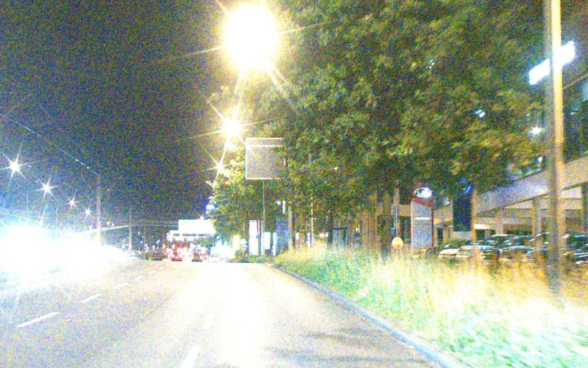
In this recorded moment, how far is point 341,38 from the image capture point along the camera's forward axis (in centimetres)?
2520

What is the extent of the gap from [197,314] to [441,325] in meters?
6.44

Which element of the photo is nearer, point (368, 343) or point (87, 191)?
point (368, 343)

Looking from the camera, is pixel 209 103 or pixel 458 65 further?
pixel 209 103

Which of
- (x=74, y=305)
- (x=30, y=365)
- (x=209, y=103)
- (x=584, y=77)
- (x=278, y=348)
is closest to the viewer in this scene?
(x=30, y=365)

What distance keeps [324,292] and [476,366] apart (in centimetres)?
1687

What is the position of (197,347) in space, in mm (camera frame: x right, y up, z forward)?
(-1377, -2215, 12700)

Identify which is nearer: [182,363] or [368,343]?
[182,363]

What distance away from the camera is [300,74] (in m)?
24.5

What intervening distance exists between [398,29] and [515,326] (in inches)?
495

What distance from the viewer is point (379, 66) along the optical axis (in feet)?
72.7

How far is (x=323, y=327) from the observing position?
16.5m

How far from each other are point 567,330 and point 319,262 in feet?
80.3

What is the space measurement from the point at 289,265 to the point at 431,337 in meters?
32.4

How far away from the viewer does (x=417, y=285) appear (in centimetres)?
1819

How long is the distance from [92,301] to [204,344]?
8682mm

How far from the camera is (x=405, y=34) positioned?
21992 mm

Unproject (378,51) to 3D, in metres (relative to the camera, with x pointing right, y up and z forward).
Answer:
(2.16, 3.19, 23.10)

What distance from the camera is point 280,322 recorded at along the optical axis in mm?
17023

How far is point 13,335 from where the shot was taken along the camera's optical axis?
45.2 feet

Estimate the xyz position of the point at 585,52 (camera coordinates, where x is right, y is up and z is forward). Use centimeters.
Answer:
(1132, 484, 3545)

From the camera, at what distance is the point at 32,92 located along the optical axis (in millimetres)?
36724

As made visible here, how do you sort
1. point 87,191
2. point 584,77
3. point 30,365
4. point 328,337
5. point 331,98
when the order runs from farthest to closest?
point 87,191
point 584,77
point 331,98
point 328,337
point 30,365
